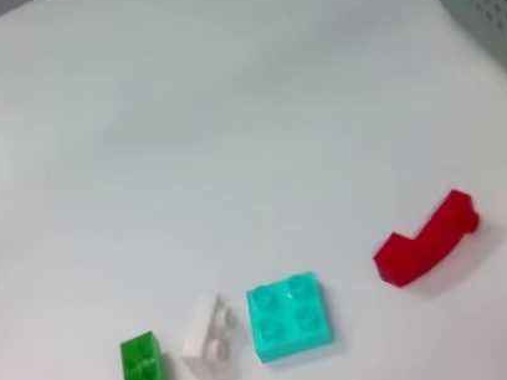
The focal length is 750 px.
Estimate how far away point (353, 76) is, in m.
0.440
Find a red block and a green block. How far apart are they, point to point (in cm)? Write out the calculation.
Red block: at (428, 239), depth ≈ 31.8 cm
Green block: at (144, 366), depth ≈ 32.4 cm
Difference across the image ≈ 13.2 cm
Depth difference = 32.4 - 31.8 = 0.6 cm
Distance = √(difference across the image² + depth difference²) = √(13.2² + 0.6²) = 13.2 cm
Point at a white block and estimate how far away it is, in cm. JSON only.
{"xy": [208, 325], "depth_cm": 32.3}
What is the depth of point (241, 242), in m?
0.375
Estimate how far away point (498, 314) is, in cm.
29.5
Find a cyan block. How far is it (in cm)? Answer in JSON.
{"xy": [290, 316], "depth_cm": 32.0}
